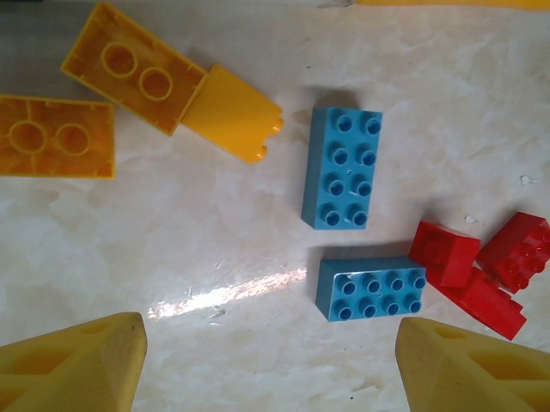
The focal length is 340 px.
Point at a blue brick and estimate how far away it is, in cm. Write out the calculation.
Position in the image: (345, 135)
Endpoints: (334, 229), (348, 109)
Size in the image = sqrt((348 - 334)^2 + (229 - 109)^2) = 121 px
Real size ≈ 6.2 cm
Distance from the camera = focal length * real size / size in the image = 340 * 6.2 / 121 = 17.4 cm
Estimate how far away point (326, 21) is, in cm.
17.3
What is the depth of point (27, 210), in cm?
15.8
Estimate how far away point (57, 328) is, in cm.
17.5
